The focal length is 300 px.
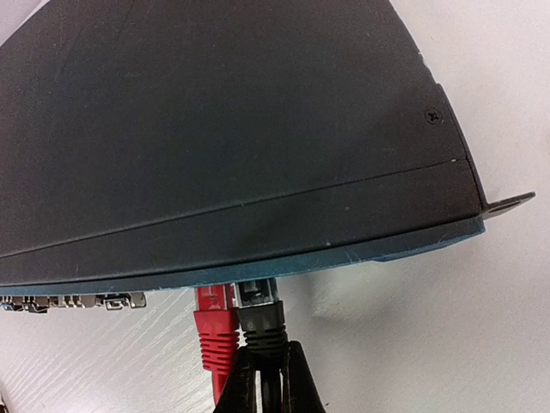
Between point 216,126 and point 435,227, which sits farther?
point 216,126

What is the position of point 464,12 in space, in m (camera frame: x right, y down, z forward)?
(0.120, -0.119, 0.126)

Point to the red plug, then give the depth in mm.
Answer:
(215, 322), 87 mm

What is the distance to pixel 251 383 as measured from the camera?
7.2cm

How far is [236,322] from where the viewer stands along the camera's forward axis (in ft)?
0.29

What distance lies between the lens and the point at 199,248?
0.08 metres

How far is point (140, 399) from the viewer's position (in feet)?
0.39

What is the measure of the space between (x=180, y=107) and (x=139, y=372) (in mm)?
125

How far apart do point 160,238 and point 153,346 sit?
0.08 meters

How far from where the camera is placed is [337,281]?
4.39 inches

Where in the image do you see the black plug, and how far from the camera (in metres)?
[260, 313], 0.084 metres

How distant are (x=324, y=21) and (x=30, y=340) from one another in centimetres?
25.6

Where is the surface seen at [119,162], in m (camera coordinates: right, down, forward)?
(-0.052, -0.016, 0.093)

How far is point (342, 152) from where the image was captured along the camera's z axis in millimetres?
74

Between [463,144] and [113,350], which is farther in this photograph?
[113,350]

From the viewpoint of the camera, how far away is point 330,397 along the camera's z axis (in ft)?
0.33

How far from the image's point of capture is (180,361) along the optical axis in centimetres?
11.9

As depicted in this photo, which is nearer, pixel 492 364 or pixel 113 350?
pixel 492 364

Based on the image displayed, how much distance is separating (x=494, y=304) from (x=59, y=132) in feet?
0.67
